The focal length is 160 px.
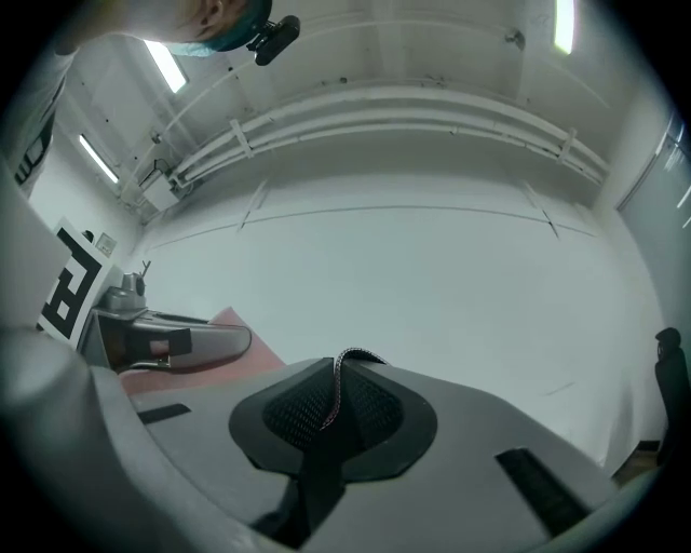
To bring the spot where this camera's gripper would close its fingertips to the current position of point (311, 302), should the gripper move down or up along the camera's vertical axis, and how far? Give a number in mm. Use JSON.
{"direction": "down", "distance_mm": 66}

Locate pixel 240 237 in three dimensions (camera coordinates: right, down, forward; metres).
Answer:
(-0.779, -0.299, 1.080)

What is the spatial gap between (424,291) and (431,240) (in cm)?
29.4

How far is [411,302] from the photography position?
65.9 centimetres

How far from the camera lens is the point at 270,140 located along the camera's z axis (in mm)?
1055

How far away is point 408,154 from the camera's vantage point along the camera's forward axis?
1256 millimetres

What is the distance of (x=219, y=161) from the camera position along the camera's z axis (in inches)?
46.07

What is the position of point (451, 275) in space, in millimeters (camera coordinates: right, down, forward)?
(492, -6, 676)

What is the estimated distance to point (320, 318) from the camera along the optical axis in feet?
2.285

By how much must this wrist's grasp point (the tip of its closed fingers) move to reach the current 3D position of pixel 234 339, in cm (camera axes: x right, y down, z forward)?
(-9.6, 0.5, 2.4)

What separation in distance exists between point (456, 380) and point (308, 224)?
1095mm

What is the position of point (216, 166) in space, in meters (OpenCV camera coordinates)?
(-1.316, -1.132, 1.229)

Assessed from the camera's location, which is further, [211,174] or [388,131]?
[211,174]

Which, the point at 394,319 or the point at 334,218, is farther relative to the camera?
the point at 334,218

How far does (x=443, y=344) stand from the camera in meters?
0.558

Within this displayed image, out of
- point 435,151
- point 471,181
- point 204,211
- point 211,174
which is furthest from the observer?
point 211,174

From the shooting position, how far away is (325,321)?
0.687 metres

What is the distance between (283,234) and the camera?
38.93 inches

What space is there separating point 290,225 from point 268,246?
0.204 meters

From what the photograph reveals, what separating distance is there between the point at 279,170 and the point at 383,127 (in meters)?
1.180

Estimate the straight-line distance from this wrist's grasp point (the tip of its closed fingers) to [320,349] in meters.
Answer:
0.588

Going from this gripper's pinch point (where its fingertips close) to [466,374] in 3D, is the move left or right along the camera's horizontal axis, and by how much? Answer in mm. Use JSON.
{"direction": "right", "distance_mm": 471}

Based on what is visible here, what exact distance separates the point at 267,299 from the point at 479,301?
39.68 inches

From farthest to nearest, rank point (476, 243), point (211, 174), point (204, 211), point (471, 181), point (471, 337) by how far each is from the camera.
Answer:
point (211, 174), point (204, 211), point (471, 181), point (476, 243), point (471, 337)

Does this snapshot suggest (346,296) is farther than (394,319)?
Yes

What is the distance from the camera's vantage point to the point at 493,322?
54.3 cm

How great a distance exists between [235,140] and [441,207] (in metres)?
1.830
